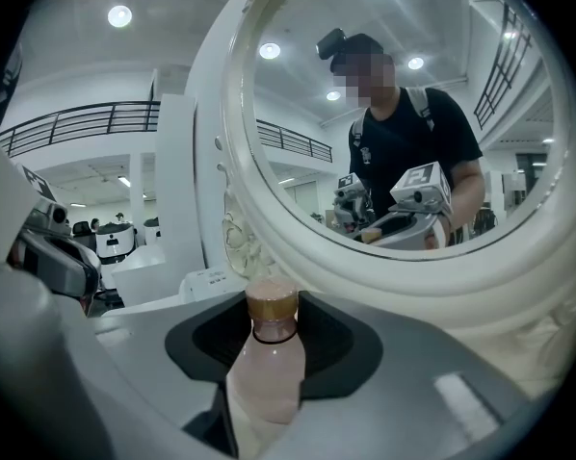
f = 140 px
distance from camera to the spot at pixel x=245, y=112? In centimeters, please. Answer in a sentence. The camera is separated from the spot at pixel x=245, y=112 by 24.0 centimeters.
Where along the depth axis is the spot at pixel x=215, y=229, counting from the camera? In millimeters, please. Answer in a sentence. In this image, the depth of the spot at pixel x=215, y=229 is roughly 625 millimeters.
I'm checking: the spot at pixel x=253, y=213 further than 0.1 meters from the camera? Yes.
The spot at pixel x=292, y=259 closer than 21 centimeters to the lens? Yes.
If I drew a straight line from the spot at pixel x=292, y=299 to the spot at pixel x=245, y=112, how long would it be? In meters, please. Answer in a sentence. The actual distance between the spot at pixel x=292, y=299 and the spot at pixel x=245, y=112 is close to 0.336 meters.
